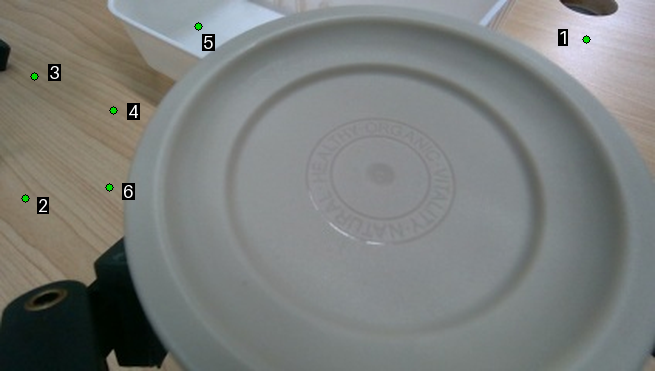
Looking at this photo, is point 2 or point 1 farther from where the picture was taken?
point 1

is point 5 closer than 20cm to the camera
no

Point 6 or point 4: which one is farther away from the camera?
point 4

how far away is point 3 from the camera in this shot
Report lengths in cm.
25

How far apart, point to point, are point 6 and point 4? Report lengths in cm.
7

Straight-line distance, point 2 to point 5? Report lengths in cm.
18

